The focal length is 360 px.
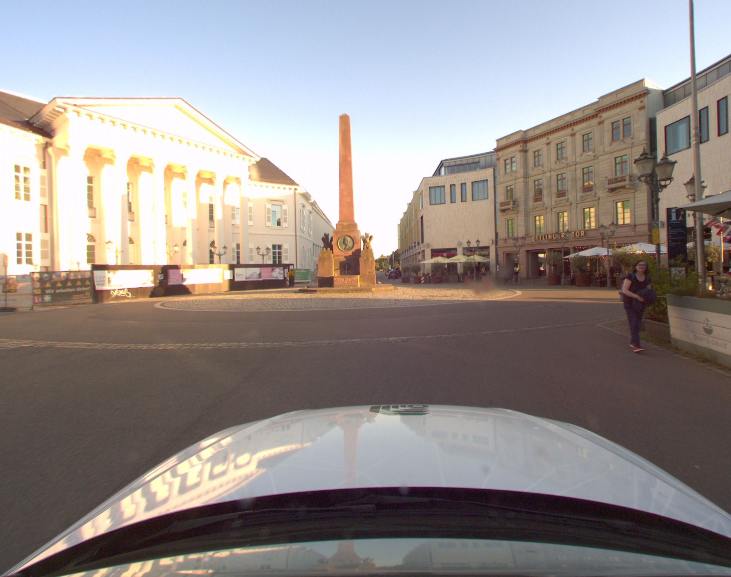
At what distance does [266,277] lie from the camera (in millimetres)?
37790

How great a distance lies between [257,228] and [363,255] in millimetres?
28412

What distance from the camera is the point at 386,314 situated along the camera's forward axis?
38.7 feet

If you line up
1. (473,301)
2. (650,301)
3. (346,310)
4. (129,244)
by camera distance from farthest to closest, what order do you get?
(129,244) → (473,301) → (346,310) → (650,301)

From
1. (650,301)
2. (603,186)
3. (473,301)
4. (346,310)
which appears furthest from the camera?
(603,186)

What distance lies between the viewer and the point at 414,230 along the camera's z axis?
54565 mm

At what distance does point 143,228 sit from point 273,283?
1342 centimetres

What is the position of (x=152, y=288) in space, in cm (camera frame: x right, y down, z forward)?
(-1627, -5, 2941)

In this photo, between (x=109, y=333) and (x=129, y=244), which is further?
(x=129, y=244)

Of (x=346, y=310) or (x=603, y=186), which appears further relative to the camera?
(x=603, y=186)

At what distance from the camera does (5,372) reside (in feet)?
21.4

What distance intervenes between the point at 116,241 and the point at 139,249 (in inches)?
180

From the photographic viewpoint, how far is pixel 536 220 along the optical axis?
129 ft

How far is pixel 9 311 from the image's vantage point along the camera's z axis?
20.3 meters

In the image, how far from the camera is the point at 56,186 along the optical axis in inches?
1254

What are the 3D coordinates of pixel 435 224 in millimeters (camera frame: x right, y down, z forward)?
(9796, -8689, 48584)

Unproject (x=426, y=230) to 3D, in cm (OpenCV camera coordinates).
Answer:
(868, -792, 4904)

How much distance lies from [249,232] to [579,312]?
42.2 metres

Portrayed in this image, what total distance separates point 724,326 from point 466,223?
4331 cm

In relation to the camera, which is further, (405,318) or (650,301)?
(405,318)

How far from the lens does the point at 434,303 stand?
14.5m

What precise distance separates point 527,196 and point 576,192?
234 inches

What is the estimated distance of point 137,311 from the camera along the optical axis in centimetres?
1675
